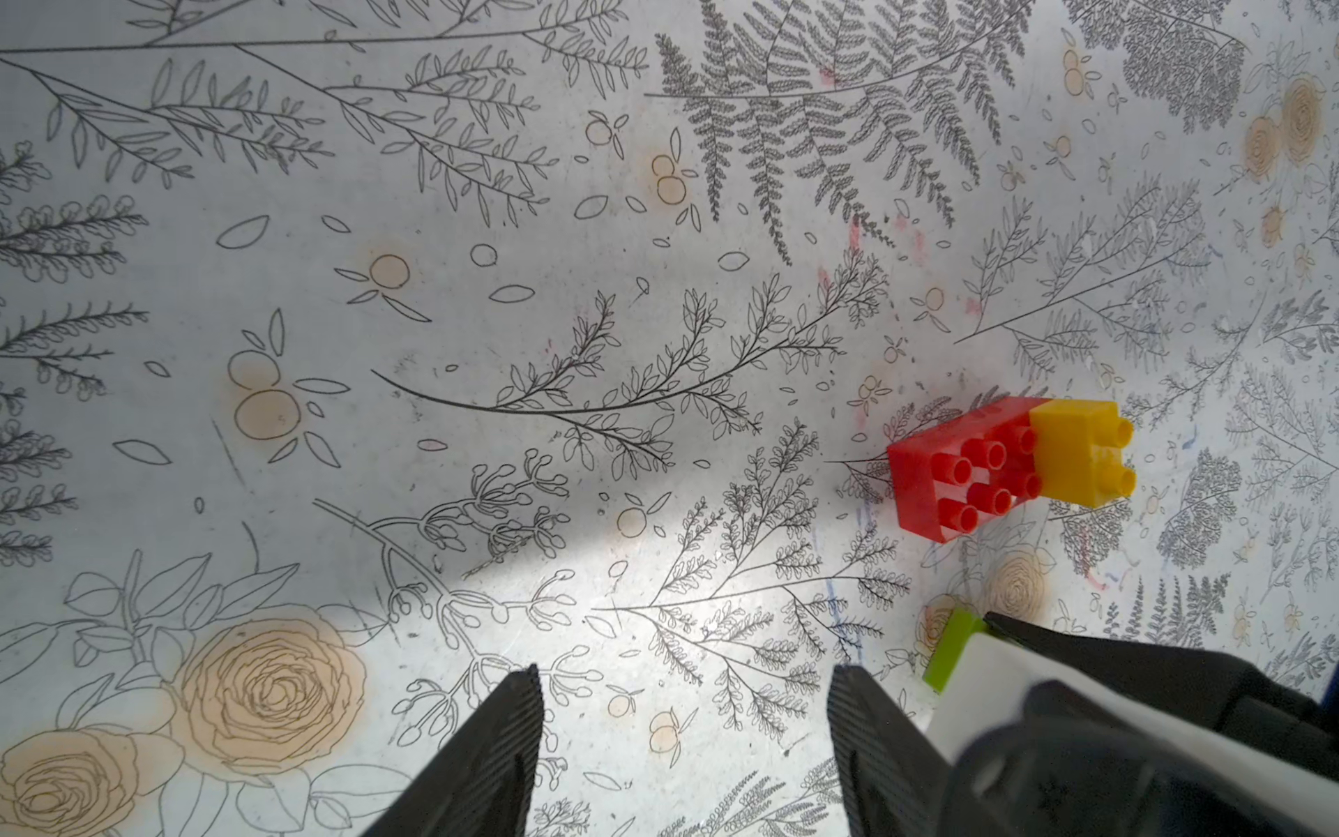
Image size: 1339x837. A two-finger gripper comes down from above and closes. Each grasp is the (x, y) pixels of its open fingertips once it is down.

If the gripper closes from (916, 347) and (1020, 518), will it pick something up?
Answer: No

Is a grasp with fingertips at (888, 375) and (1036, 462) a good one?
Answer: No

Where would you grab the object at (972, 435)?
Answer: [[886, 514], [1046, 379]]

